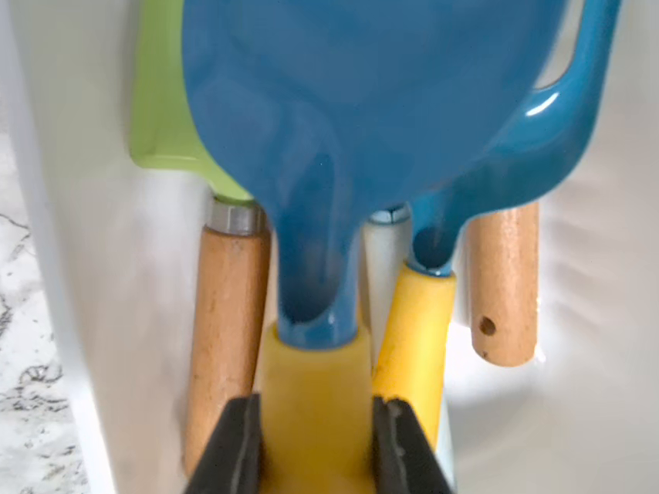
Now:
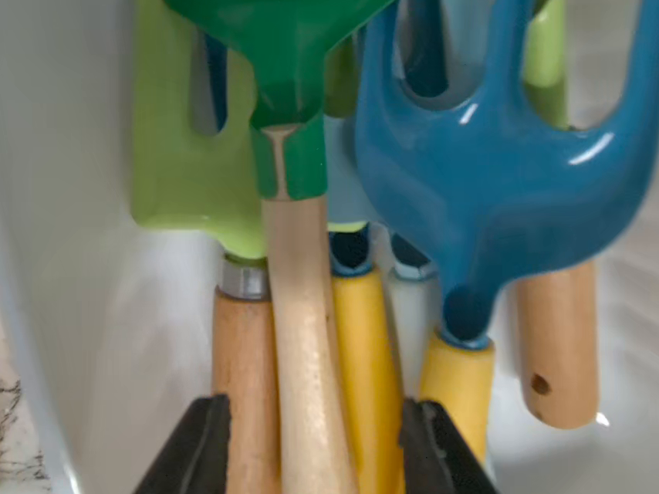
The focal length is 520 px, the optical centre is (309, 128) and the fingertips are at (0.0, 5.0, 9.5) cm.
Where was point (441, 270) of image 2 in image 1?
[413, 212]
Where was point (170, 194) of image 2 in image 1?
[167, 136]
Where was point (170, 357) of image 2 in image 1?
[156, 291]
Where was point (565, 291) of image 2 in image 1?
[513, 240]
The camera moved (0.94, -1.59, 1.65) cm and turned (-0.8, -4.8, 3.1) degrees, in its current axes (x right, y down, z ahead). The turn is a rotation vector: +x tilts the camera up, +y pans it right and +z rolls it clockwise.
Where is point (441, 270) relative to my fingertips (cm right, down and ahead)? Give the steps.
Same point in image 1: (413, 212)
Lens distortion: small
With the camera's turn undone = (413, 212) rotated by (0.8, 4.8, -3.1) degrees = (463, 199)
Disparity in y = 199 - 270 = -71 px
Pixels from centre = 199 - 128 = 71 px
Depth = (focal length * move down - pixels from centre * move ahead) / disparity = (520 * (-1.59) - 71 * 1.65) / (-71) = (-826.8 - 117.15) / (-71) = -943.95 / (-71) = 13.3 cm
Right of the camera: about 3.4 cm
Down from the camera: about 3.4 cm
Offset = (right, down, depth) - fingertips = (3.4, 3.4, 13.3) - (0.0, 5.0, 9.5) = (3.4, -1.6, 3.8) cm
If I closed now, would that point be between the fingertips? no
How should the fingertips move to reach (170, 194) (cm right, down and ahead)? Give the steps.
Same point in image 1: (167, 136)
Lens distortion: small
With the camera's turn undone = (167, 136) rotated by (0.8, 4.8, -3.1) degrees = (213, 135)
Disparity in y = 135 - 194 = -59 px
Pixels from centre = 135 - 128 = 7 px
Depth = (focal length * move down - pixels from centre * move ahead) / disparity = (520 * (-1.59) - 7 * 1.65) / (-59) = (-826.8 - 11.55) / (-59) = -838.35 / (-59) = 14.2 cm
Right of the camera = (x - centre x) * depth / focal length = (170 - 309) * 14.2 / 520 = -3.8 cm
Down from the camera = (y - centre y) * depth / focal length = (194 - 128) * 14.2 / 520 = 1.8 cm
Offset = (right, down, depth) - fingertips = (-3.8, 1.8, 14.2) - (0.0, 5.0, 9.5) = (-3.8, -3.2, 4.7) cm
If I closed now, would that point be between the fingertips? no
